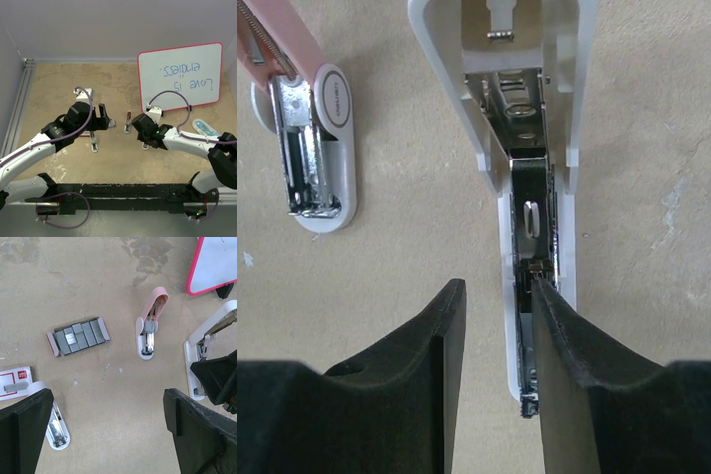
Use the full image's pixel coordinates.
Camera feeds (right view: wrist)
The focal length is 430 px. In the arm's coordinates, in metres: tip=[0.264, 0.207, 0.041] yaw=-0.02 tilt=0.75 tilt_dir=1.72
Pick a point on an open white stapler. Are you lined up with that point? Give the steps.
Open white stapler: pixel (532, 211)
Where the gripper would land if it went straight down: (504, 278)
Gap right in the picture ~ 0.012 m
Gap up in the picture ~ 0.027 m
Picture right, in the arm's axes = (cos(yaw), sin(yaw)) = (cos(-0.02), sin(-0.02)) = (1.000, -0.020)
Picture up, in the arm's axes = (-sin(yaw), cos(yaw)) = (0.020, 1.000)
Move = gap right * picture right + gap up * picture up = 0.012 * (1.000, -0.020) + 0.027 * (0.020, 1.000) = (0.013, 0.027) m
New position = tip + move = (0.264, 0.207) + (0.013, 0.027) = (0.277, 0.234) m
Length of the move = sqrt(0.013**2 + 0.027**2) = 0.030 m
Lined up (within 0.02 m)? 0.030 >= 0.02, so no
